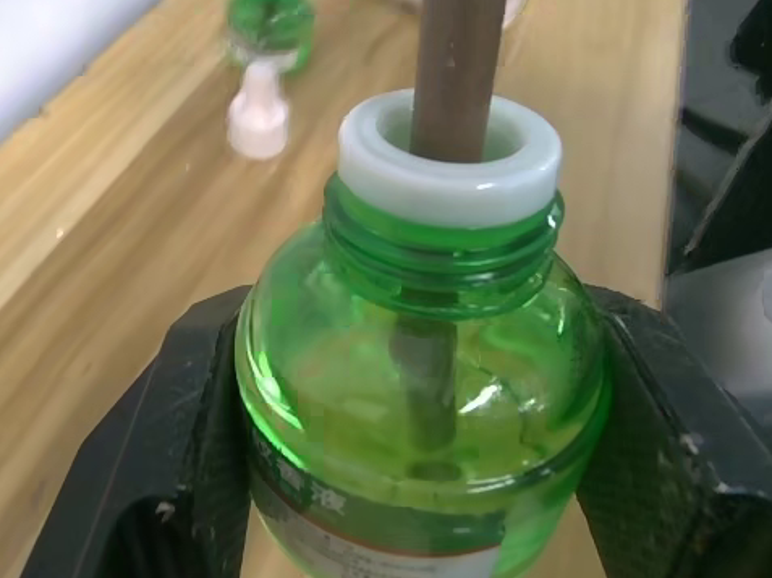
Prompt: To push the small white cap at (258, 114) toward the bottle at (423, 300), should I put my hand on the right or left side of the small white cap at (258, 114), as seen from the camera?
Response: Left

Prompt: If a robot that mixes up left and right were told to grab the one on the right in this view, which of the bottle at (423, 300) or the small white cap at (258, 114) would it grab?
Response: The small white cap

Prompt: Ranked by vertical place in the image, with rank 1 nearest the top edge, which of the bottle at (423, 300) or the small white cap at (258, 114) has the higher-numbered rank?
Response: The bottle

